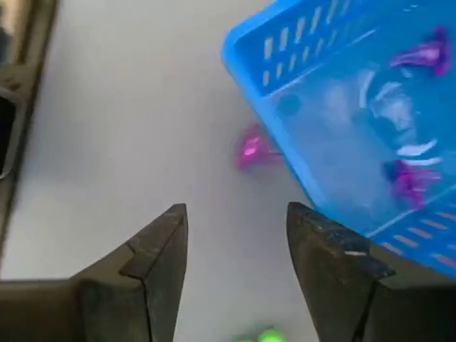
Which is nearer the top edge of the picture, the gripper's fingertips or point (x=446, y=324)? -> the gripper's fingertips
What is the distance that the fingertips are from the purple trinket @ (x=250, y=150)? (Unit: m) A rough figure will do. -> 0.06 metres
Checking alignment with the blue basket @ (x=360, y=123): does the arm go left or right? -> right
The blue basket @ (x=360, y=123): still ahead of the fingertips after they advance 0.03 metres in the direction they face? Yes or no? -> yes
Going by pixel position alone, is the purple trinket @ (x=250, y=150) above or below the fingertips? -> above
